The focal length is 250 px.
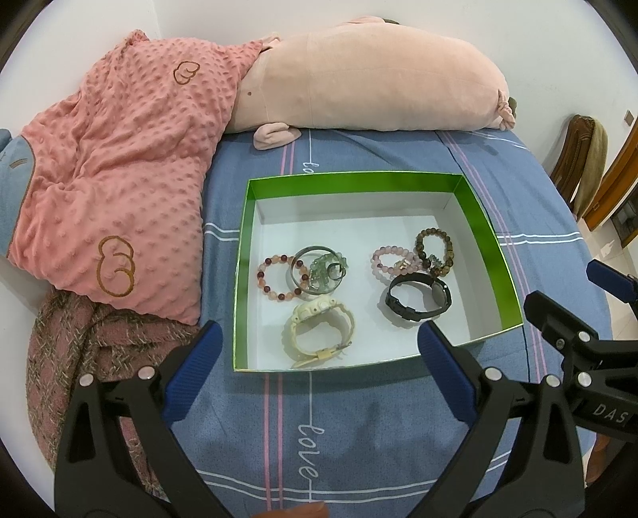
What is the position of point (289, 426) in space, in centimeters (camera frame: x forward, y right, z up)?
(20.6, -3.0, -17.7)

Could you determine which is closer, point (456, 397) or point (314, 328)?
point (456, 397)

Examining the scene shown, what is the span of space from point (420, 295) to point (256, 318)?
0.193m

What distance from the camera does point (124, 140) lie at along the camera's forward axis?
22.5 centimetres

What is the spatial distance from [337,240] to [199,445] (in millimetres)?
307

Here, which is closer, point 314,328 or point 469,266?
point 314,328

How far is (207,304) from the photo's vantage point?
0.268 meters

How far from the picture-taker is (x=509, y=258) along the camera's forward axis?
0.971 ft

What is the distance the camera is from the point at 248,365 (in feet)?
0.684

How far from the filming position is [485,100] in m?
0.344

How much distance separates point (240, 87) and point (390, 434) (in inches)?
22.55

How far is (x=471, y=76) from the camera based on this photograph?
32.0cm

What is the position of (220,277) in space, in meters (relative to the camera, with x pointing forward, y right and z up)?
(0.289, -0.122, -0.029)

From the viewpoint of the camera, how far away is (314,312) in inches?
8.86

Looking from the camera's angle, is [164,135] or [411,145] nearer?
[164,135]

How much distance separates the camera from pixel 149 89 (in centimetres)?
24.7

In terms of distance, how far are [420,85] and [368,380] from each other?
46.8 cm
